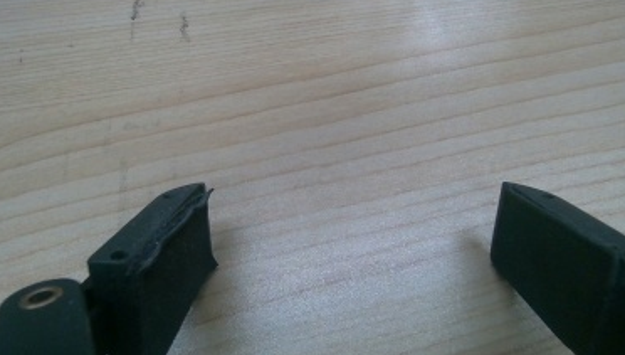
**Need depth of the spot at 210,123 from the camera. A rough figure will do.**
12cm

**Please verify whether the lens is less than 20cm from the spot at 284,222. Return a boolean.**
true

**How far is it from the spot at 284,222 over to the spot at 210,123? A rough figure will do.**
4cm

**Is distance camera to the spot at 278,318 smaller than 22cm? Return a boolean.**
true

